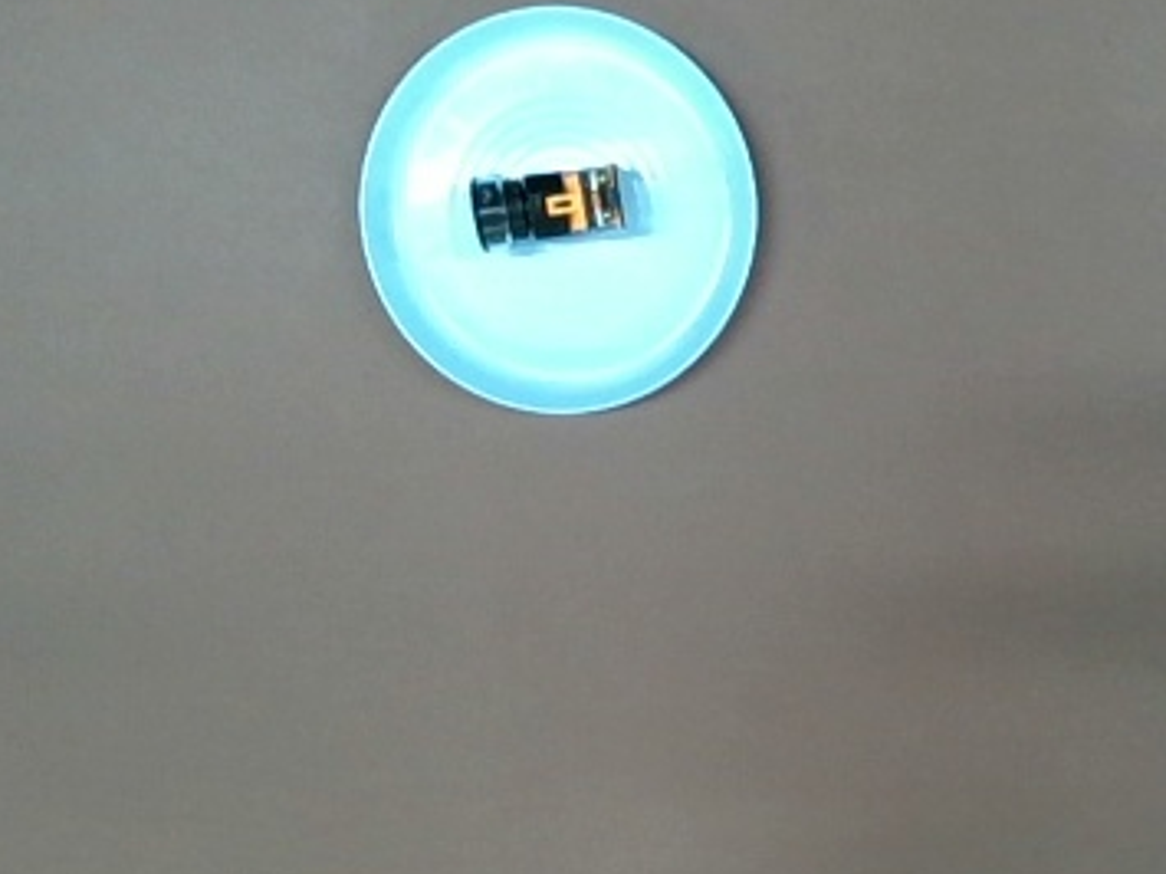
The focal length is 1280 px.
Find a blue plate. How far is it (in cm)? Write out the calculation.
Pixel: (569, 323)
Endpoints: (560, 8), (560, 412)
Span in the image = 412 - 8 = 404 px
Physical span ≈ 18.3 cm
Depth = focal length · physical span / span in the image = 1280 · 18.3 / 404 = 58.0 cm
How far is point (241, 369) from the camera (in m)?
0.62
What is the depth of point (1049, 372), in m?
0.61
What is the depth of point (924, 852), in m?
0.65
